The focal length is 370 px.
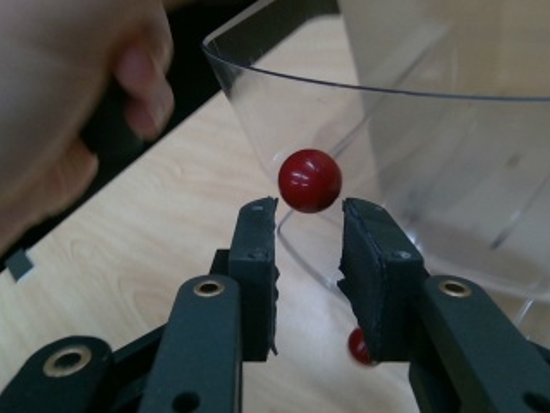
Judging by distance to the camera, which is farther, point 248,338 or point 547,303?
point 547,303

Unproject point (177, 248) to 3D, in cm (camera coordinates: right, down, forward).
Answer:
(-8.0, 3.5, 31.0)

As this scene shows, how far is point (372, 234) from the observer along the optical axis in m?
0.08

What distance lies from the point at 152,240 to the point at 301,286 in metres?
0.15

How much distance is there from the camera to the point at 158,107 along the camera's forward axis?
0.424 feet

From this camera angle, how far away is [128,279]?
0.30 m

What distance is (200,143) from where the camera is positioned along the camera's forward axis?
0.42 metres

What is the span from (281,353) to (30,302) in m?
0.25

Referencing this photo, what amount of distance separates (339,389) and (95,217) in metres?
0.31

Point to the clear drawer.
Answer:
(501, 172)

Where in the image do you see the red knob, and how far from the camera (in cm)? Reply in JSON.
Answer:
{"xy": [310, 179], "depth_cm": 9.4}

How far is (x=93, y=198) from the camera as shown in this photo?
0.42 metres

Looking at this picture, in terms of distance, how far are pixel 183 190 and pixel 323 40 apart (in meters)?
0.30

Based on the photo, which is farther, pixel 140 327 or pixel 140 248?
pixel 140 248

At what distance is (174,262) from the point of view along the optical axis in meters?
0.30

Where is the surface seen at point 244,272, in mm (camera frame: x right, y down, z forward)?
(-6, 13, 75)

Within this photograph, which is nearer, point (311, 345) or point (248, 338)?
point (248, 338)

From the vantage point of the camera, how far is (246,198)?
1.068 feet

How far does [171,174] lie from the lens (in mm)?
397
